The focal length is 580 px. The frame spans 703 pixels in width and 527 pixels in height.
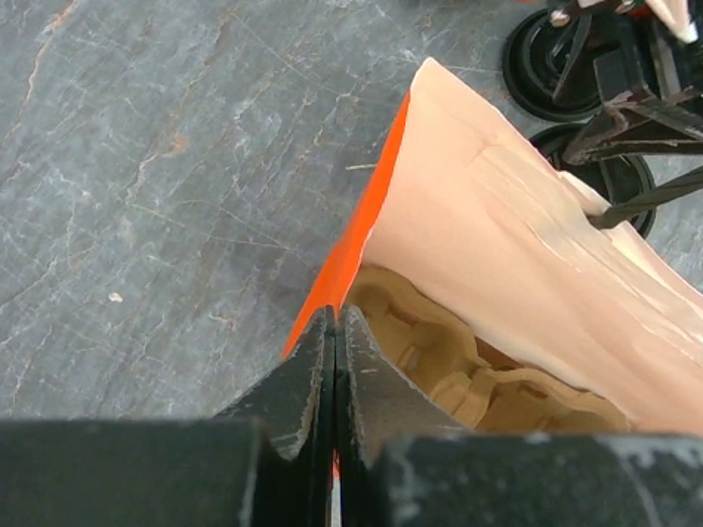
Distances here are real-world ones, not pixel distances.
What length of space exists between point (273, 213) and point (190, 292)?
0.282 feet

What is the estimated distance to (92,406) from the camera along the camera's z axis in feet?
1.421

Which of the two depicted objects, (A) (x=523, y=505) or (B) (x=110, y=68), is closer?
(A) (x=523, y=505)

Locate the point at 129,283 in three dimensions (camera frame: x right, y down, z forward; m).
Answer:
(-0.169, 0.015, 0.440)

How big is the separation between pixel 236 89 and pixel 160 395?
24.1 centimetres

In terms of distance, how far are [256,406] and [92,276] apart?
40.2cm

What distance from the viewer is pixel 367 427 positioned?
0.251 ft

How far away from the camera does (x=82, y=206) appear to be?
0.447 metres

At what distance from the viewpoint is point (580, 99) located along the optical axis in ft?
1.078

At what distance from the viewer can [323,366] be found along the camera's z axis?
0.342 ft

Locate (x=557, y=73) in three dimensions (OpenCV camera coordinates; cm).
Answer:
(15.0, -13.9, 42.1)

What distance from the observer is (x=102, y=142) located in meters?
0.450

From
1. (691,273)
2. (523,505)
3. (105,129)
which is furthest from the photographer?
(105,129)

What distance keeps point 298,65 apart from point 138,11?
14.0 cm

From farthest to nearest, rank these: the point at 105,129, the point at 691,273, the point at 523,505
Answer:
the point at 105,129 > the point at 691,273 > the point at 523,505

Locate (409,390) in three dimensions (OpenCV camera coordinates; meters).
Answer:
(0.009, 0.020, 0.093)

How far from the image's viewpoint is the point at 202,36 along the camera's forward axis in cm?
45.4

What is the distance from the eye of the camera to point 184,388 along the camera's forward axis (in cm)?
43.1

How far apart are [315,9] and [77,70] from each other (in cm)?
19.8

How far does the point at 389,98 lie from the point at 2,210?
12.48 inches

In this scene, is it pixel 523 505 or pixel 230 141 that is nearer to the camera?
pixel 523 505

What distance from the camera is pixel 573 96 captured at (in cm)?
32.4
